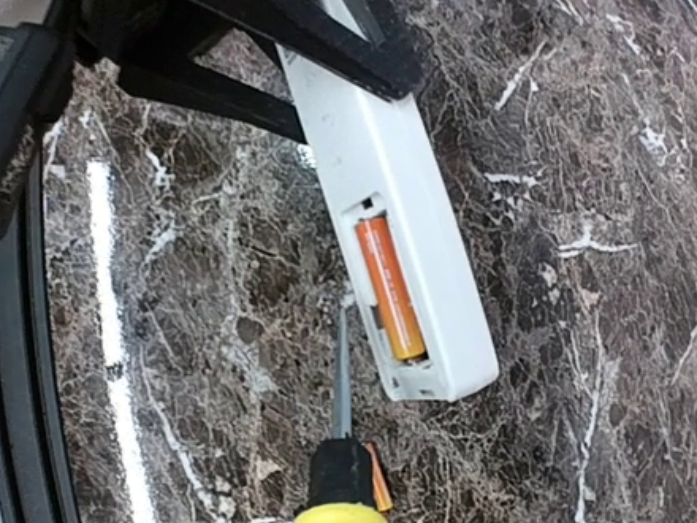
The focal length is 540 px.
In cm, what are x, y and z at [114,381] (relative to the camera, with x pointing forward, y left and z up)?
(30.7, 14.4, -7.2)

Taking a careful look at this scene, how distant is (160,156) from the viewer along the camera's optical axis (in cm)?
33.9

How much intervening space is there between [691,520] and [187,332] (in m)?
0.400

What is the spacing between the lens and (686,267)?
0.370 meters

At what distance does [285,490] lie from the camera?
12.09 inches

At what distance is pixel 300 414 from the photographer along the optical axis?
317 mm

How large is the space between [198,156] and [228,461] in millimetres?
194

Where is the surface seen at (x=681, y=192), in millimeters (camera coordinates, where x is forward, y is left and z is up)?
(383, -270, 60)

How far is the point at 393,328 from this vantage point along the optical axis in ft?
0.522

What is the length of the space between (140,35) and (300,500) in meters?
0.268

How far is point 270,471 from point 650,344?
0.282m

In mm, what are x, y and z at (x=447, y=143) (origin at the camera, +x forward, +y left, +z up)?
(363, -68, 81)

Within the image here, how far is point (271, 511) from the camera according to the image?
11.94 inches

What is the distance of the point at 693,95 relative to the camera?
40.6cm

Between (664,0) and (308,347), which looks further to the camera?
(664,0)

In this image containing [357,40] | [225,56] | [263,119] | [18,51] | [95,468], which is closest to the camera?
[18,51]

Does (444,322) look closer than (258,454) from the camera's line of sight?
Yes

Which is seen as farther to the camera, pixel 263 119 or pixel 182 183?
pixel 182 183

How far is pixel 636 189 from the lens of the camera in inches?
14.83

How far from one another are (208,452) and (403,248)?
22.0 centimetres

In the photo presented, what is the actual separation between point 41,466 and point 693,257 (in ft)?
1.623

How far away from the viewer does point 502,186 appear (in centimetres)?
36.2

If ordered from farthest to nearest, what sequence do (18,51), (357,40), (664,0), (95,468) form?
1. (664,0)
2. (95,468)
3. (357,40)
4. (18,51)
